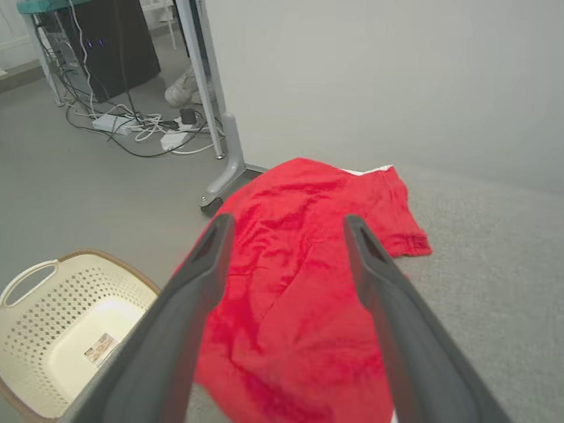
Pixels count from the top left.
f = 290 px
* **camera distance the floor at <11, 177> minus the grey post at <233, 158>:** 33.9 cm.
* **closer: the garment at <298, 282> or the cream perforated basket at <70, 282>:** The garment.
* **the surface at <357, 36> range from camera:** 53.0 cm.
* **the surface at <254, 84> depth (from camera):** 71.6 cm.
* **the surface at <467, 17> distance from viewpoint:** 43.0 cm.
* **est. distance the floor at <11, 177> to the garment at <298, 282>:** 156.6 cm.
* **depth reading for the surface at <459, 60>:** 47.2 cm.
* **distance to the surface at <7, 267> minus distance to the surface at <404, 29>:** 40.1 cm.
